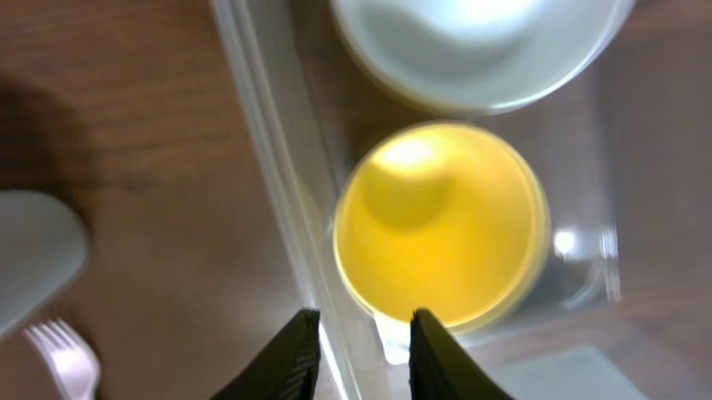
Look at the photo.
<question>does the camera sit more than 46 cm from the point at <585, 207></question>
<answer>No.</answer>
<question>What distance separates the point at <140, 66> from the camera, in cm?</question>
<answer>Roughly 19.3 cm.</answer>
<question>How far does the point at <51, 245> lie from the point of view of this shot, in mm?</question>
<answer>Roughly 181 mm.</answer>
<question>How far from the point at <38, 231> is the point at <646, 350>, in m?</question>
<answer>Roughly 0.376 m.</answer>
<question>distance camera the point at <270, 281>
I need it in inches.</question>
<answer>Roughly 8.8 in.</answer>
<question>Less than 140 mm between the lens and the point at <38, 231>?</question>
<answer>No.</answer>
